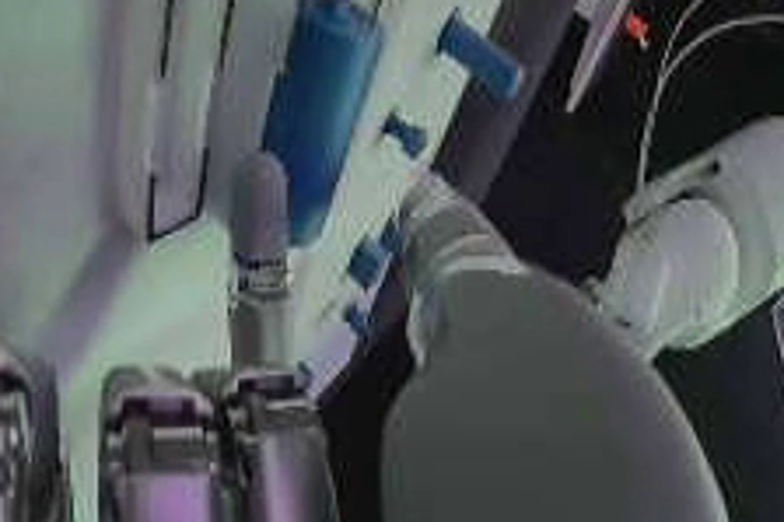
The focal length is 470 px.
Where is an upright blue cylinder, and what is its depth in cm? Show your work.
Location: (323, 103)
Edge pixels: (269, 100), (356, 125)
Span in the image = √((356 - 269)² + (125 - 100)²) = 91 px
Actual span ≈ 2.4 cm
Distance = focal length × actual span / span in the image = 470 × 2.4 / 91 = 12.4 cm
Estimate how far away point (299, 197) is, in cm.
13.4
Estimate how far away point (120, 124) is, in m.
0.103
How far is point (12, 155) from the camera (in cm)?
8.3
